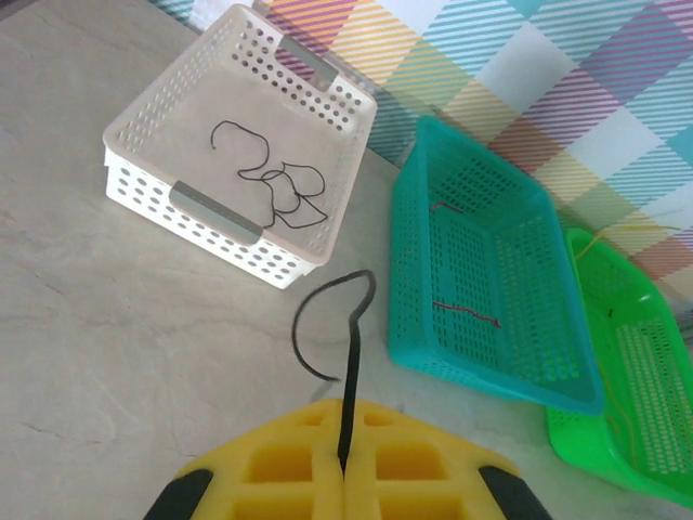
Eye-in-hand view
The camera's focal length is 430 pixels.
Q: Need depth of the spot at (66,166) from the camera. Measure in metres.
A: 0.384 m
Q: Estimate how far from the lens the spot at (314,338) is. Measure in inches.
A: 17.2 in
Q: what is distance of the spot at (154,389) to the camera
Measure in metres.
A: 0.337 m
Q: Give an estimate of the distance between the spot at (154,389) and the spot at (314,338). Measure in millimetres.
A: 159 mm
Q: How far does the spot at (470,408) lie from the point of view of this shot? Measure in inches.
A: 19.8 in
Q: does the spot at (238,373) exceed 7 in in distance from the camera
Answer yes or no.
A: yes
